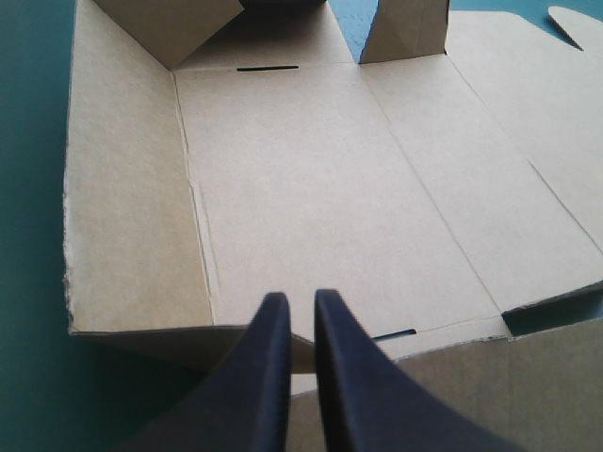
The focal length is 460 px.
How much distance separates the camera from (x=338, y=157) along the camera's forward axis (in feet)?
1.25

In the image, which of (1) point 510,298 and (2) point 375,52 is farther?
(2) point 375,52

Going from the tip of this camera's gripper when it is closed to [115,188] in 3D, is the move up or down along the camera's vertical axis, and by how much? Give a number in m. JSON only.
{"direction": "up", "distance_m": 0.039}

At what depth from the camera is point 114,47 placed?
0.35 metres

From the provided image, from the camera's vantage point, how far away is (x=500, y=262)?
1.078 feet

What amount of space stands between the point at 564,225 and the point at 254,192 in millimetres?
236

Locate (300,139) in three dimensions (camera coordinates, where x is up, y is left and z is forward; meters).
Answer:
(0.053, -0.002, 0.388)

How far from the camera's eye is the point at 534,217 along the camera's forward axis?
359 millimetres

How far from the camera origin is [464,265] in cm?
32.3

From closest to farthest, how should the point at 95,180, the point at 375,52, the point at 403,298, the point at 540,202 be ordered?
1. the point at 95,180
2. the point at 403,298
3. the point at 540,202
4. the point at 375,52

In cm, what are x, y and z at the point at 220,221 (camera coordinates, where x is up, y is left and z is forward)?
(-1.3, 5.4, 32.5)

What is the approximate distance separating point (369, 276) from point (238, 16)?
0.33 meters

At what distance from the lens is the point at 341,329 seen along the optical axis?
94 mm

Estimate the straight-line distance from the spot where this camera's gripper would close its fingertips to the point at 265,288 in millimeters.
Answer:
178

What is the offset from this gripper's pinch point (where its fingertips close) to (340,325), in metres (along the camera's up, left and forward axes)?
(0.006, -0.007, -0.024)

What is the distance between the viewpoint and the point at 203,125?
38.6 centimetres

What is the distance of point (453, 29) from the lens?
0.54 meters

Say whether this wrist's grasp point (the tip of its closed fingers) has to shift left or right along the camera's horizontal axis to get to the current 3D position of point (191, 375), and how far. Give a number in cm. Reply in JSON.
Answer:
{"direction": "left", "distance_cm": 5.9}

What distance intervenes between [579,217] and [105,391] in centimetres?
35.1

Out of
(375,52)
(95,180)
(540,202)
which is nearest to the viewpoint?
(95,180)

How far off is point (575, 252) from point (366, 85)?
229mm

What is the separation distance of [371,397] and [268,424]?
1.6 cm

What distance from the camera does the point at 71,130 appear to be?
25.2 centimetres

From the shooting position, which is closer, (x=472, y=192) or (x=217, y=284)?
(x=217, y=284)

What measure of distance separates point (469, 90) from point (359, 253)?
23.9 cm

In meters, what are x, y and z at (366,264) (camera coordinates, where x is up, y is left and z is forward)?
(-0.042, -0.047, 0.315)
